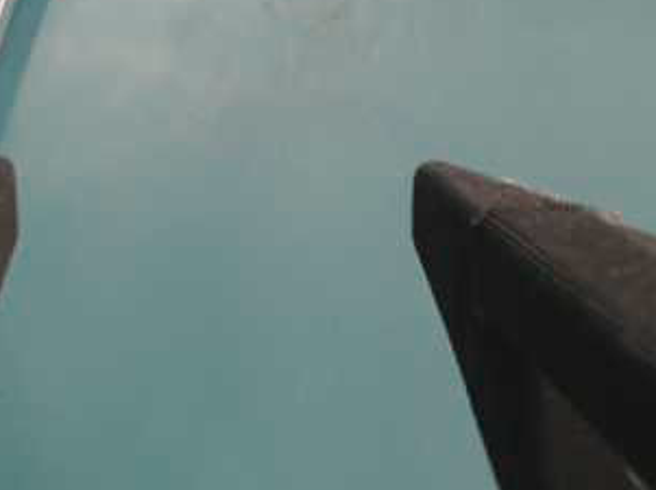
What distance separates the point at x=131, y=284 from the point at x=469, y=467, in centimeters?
They're about 7.5 cm apart.
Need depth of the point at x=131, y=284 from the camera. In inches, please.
That's 11.0 in.
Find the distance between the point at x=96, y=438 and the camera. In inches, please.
Its depth is about 10.4 in.
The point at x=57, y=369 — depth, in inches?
Approximately 10.6 in.
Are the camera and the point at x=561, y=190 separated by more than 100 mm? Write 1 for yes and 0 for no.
1
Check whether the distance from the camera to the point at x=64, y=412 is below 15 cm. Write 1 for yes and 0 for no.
0
